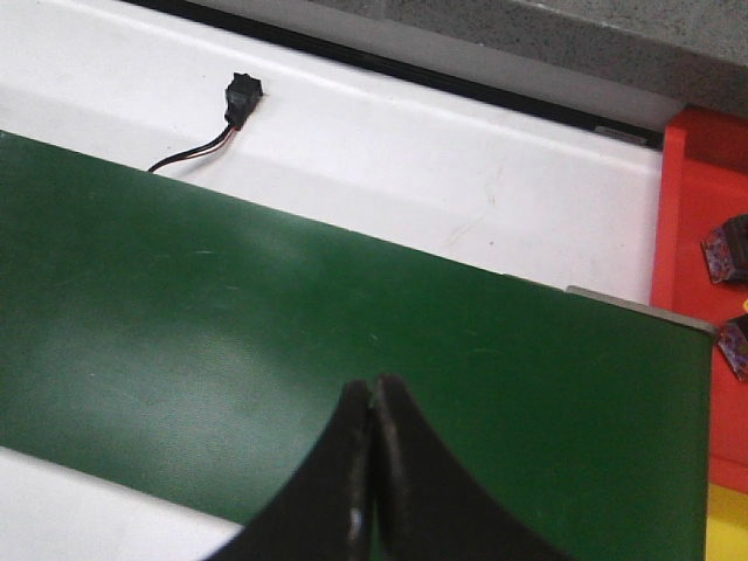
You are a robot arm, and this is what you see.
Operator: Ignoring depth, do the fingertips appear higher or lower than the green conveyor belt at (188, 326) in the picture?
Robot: The fingertips are lower in the picture.
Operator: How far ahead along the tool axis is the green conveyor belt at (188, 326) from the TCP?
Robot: About 15.1 cm, forward only.
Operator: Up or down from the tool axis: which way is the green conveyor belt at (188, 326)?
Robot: You'd move down.
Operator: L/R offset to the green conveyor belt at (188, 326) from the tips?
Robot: 9.0 cm to the left, roughly.
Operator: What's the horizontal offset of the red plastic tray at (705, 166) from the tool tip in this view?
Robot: From here, 23.8 cm to the right.
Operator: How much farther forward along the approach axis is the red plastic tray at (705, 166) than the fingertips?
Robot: 31.0 cm from the fingertips.
